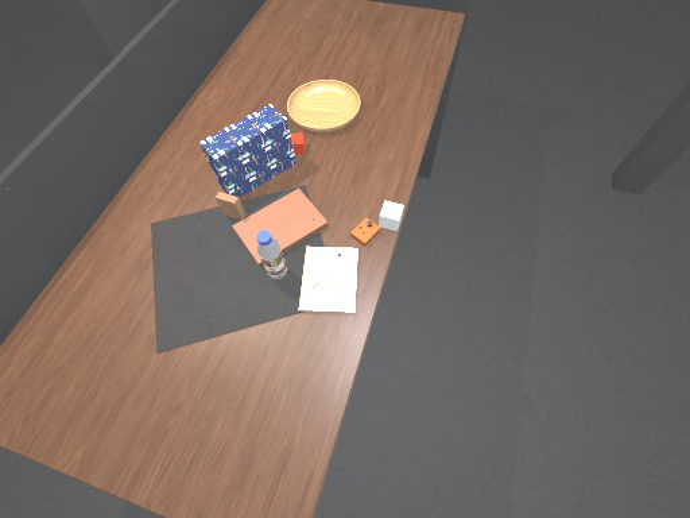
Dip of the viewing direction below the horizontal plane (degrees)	61
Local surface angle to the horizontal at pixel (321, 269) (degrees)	0
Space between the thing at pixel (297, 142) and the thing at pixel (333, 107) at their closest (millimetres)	36
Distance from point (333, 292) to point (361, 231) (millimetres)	173
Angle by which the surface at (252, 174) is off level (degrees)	90
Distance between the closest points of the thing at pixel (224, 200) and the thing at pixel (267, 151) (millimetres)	29
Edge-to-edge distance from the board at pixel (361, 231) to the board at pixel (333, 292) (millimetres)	17
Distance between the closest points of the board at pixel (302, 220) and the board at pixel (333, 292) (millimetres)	22
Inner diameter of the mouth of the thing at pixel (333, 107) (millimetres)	213
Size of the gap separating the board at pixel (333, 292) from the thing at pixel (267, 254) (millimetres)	39
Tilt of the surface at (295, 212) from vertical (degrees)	90
